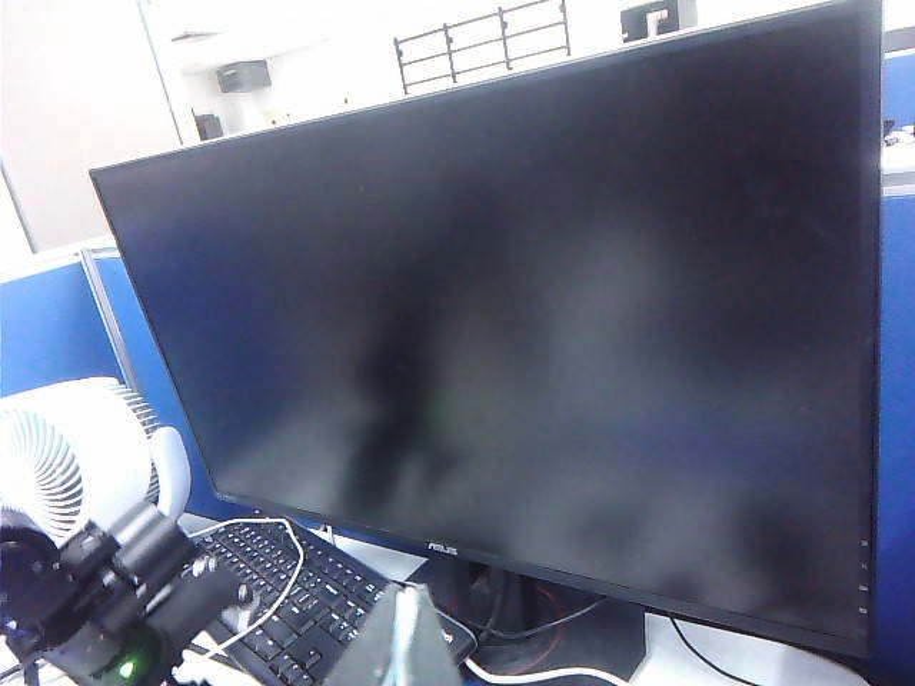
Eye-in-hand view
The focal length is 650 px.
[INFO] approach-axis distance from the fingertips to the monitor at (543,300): 0.254 m
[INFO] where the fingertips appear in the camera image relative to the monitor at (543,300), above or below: below
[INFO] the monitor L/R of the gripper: right
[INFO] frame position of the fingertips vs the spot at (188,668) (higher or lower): higher
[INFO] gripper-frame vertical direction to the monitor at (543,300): down
